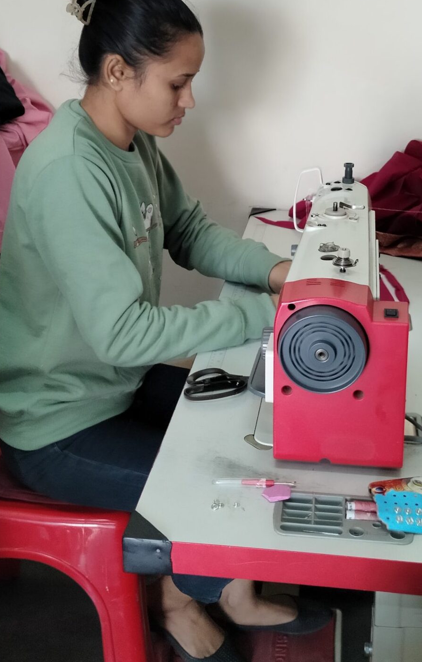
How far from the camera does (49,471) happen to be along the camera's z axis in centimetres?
120

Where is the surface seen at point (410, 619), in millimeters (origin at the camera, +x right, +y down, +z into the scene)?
(283, 408, 1039)

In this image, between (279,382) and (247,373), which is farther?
(247,373)

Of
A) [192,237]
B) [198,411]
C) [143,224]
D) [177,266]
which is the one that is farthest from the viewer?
[177,266]

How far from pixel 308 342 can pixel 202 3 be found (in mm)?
1233

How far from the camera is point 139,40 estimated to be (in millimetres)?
1114

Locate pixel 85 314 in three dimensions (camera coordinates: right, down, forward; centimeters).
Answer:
(-18, -2, 105)

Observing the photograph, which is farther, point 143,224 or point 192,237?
point 192,237

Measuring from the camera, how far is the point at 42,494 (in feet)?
4.01

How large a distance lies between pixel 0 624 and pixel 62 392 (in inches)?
25.0

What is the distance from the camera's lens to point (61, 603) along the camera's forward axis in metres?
1.59

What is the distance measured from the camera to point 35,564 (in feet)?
5.47

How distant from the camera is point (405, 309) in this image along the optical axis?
85cm

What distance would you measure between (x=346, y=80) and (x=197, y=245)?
610 mm

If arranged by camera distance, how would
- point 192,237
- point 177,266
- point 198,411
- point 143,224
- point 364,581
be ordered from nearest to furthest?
point 364,581, point 198,411, point 143,224, point 192,237, point 177,266

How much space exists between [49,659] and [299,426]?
0.89 m

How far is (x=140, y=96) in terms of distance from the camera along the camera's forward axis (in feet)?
3.80

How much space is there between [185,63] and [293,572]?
2.63 feet

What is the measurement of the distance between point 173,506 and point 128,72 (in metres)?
0.69

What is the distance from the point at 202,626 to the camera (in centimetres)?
140

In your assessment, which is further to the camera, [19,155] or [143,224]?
[19,155]

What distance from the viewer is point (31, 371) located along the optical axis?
1.22 metres

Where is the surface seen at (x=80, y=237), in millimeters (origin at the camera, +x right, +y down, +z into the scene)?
(-187, -135, 1036)
